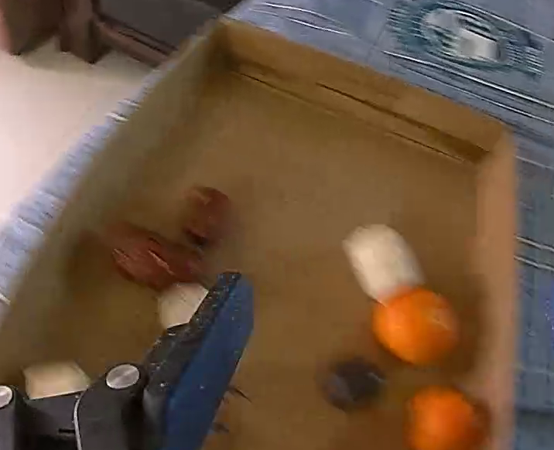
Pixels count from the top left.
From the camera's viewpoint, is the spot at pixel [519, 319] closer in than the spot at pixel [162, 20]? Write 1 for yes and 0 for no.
1
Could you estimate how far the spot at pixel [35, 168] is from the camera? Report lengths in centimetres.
116.9
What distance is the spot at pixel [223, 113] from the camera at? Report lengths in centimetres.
28.4
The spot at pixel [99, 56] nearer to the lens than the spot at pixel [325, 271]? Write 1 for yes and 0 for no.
0
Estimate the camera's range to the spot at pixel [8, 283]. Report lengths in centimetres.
21.5
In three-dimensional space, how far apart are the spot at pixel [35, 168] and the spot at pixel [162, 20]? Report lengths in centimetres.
51.8
